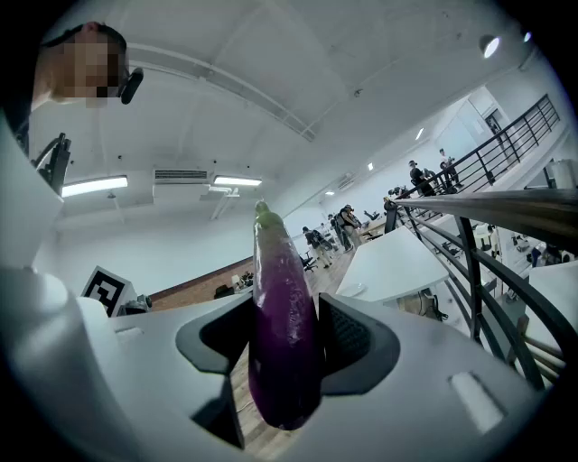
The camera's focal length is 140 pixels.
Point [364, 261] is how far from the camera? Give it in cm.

Approx. 106.5 centimetres

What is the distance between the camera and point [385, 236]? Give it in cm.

Approx. 135.3 centimetres

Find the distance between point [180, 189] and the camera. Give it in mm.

Approx. 1986 millimetres

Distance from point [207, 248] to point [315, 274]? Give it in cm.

Approx. 330.5 centimetres

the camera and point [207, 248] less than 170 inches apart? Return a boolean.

True

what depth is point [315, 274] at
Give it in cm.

Approx. 426.6 centimetres

